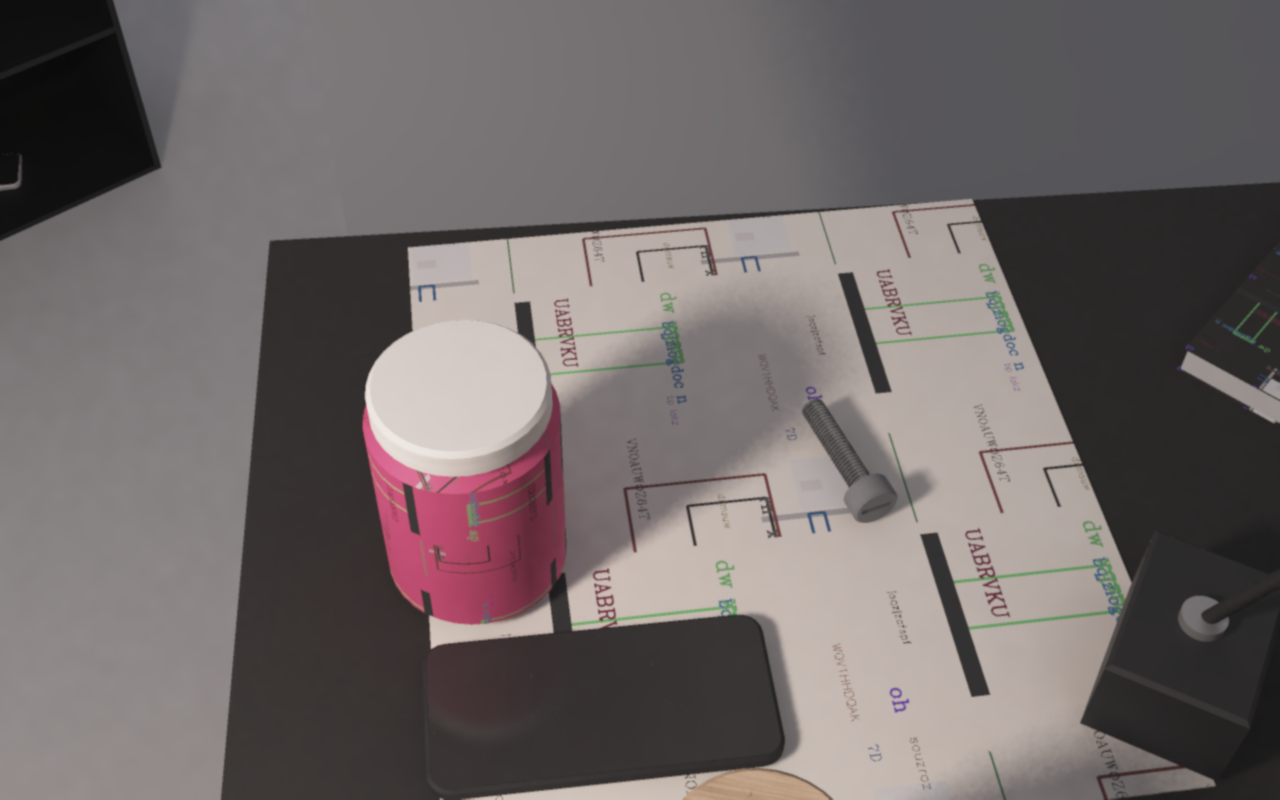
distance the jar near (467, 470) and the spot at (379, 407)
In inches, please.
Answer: 1.7 inches
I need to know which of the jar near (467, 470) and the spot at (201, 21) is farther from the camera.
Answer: the spot at (201, 21)
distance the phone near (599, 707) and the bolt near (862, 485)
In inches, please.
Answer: 6.4 inches
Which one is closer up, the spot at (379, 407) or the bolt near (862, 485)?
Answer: the spot at (379, 407)
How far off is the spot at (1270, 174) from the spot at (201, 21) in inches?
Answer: 65.9 inches
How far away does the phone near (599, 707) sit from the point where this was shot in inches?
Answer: 25.6 inches
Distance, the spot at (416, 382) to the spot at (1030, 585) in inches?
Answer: 11.6 inches
